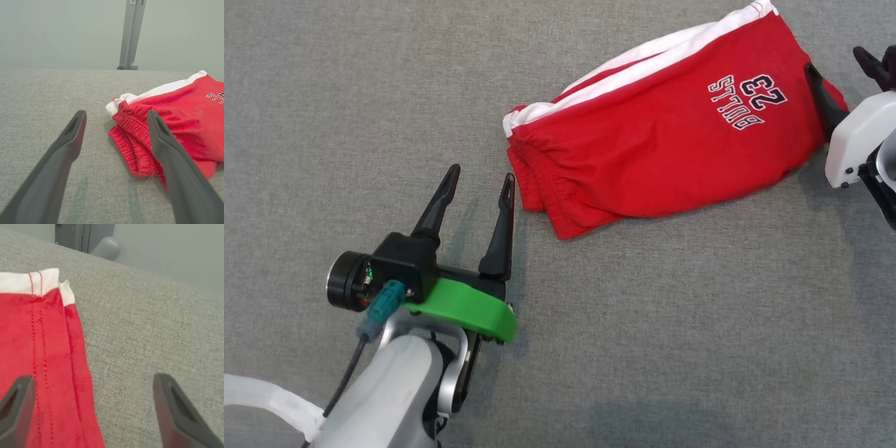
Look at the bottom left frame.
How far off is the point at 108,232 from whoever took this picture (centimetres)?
47.0 cm

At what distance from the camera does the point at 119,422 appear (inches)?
5.0 in

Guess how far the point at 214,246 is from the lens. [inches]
16.9 in

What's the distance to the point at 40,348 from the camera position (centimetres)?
15.2 cm

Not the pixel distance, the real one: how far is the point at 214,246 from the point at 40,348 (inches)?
13.9 in

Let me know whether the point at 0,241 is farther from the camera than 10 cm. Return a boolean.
true

